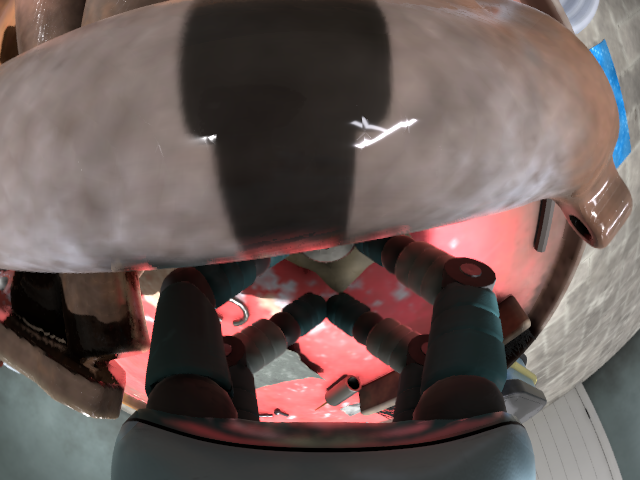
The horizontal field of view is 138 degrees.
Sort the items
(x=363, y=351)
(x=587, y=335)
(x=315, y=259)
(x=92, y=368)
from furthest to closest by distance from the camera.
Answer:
1. (x=587, y=335)
2. (x=363, y=351)
3. (x=315, y=259)
4. (x=92, y=368)

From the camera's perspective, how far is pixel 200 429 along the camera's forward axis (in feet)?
0.10

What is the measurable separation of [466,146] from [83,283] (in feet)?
0.35

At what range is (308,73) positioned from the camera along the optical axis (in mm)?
19

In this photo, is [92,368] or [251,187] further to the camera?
[92,368]

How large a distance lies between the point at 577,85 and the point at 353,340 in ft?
0.58

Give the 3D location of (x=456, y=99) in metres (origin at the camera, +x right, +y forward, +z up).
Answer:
(0.014, 0.023, 0.015)

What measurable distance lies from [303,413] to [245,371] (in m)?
0.21

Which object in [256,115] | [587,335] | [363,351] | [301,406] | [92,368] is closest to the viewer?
[256,115]

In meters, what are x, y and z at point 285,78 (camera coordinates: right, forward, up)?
(-0.003, 0.019, 0.013)

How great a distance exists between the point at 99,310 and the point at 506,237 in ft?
0.64

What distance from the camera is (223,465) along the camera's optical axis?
0.02 m

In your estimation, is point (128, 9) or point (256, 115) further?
point (128, 9)

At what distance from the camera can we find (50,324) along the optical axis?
6.1 cm

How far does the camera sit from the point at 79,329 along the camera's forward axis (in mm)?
59

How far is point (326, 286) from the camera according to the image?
147mm

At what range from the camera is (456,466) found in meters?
0.02

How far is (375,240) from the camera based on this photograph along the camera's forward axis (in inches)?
4.04

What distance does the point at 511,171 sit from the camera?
0.03 meters

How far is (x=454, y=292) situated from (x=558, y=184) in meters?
0.04

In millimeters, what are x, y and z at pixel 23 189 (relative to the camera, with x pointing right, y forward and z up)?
(-32, 15, 5)

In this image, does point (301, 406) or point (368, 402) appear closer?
point (368, 402)
